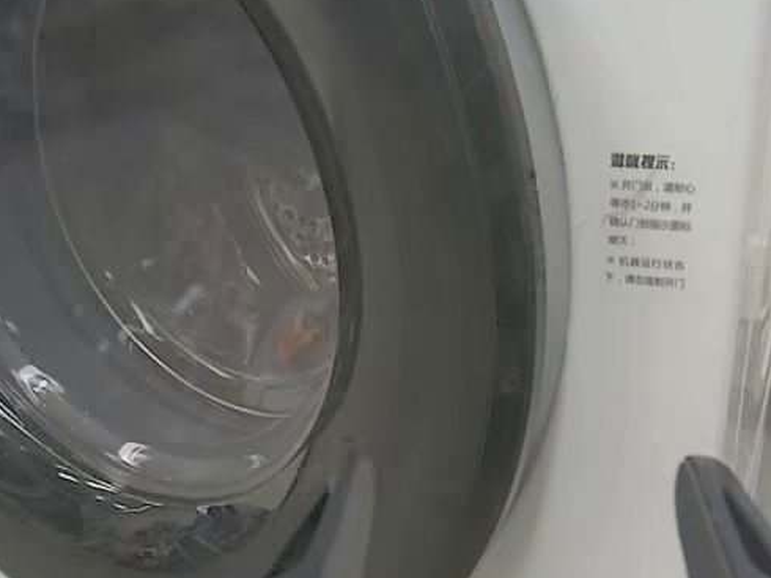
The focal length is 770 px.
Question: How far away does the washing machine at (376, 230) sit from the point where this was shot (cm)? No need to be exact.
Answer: Around 26 cm.

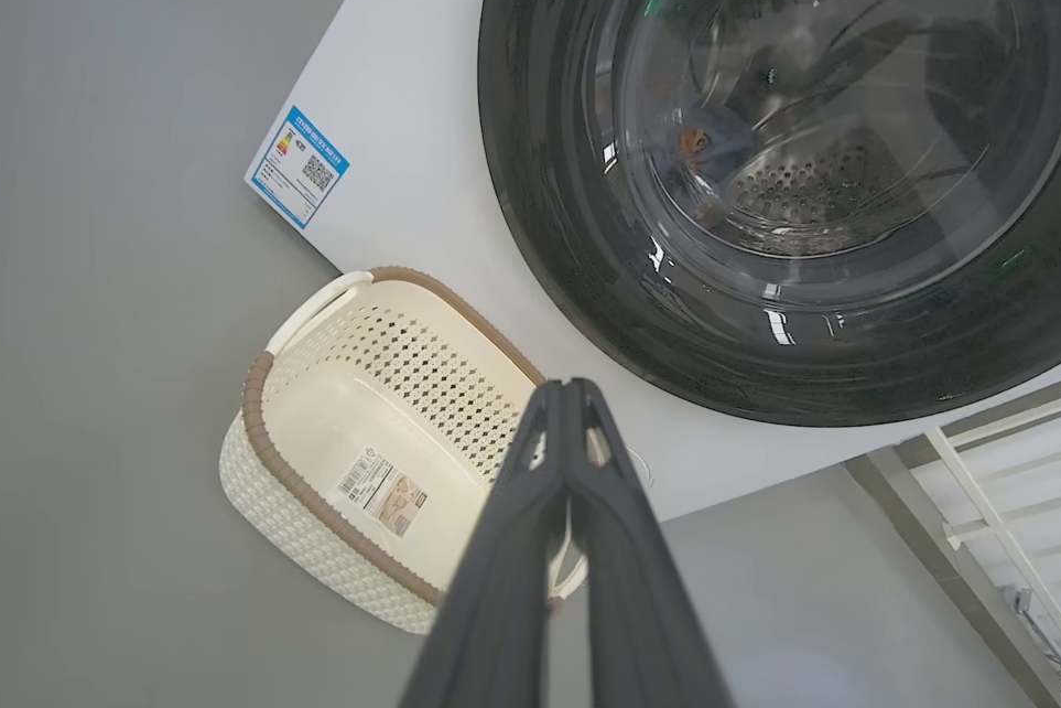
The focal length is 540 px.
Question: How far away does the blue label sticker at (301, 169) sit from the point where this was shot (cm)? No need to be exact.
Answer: Around 48 cm.

